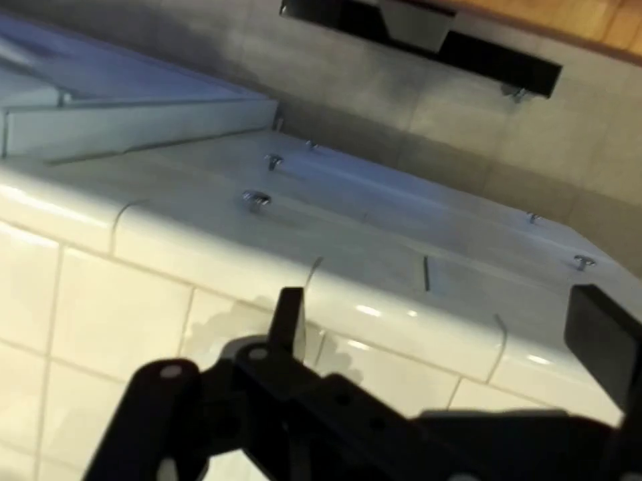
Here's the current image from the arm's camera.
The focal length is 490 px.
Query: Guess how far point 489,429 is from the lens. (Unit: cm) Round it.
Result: 9 centimetres
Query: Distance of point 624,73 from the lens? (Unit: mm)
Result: 1085 millimetres
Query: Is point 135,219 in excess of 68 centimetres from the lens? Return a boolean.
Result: false
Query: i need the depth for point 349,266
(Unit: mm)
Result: 416 millimetres
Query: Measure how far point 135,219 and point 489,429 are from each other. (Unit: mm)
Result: 352 millimetres
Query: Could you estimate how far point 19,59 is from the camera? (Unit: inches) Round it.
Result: 25 inches
